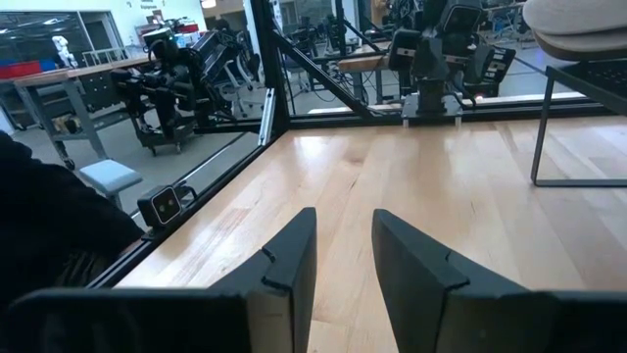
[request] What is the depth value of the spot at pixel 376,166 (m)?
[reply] approx. 0.475 metres
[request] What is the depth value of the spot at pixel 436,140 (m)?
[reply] approx. 0.512 metres
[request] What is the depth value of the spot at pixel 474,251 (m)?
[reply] approx. 0.290 metres
